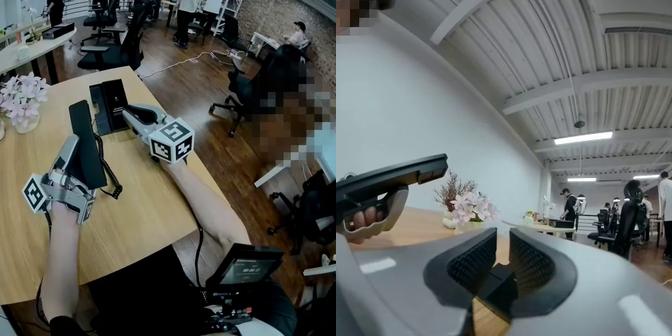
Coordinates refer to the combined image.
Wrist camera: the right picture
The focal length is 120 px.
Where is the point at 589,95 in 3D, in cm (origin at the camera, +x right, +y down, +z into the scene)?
(156.2, -135.8, 165.4)

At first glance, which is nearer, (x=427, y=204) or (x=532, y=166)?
(x=427, y=204)

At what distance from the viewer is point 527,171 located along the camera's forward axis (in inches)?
128.46

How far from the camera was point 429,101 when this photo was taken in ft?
3.828

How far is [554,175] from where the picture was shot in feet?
15.782

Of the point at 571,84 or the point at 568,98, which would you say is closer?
the point at 571,84

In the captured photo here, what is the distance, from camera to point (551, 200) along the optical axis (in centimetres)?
440.5

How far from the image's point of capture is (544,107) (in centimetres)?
227.1

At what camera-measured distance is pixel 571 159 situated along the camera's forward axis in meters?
4.059

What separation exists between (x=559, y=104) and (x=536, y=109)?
497 millimetres

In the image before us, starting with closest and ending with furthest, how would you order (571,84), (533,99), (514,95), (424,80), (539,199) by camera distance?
(424,80)
(571,84)
(533,99)
(514,95)
(539,199)

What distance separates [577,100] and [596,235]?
2.708 metres

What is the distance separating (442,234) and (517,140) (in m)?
2.698

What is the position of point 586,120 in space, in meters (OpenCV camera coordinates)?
(1.882, -1.105, 2.241)

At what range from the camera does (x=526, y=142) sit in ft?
10.189

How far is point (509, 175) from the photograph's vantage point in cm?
250.3

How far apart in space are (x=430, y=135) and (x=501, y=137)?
1.402m
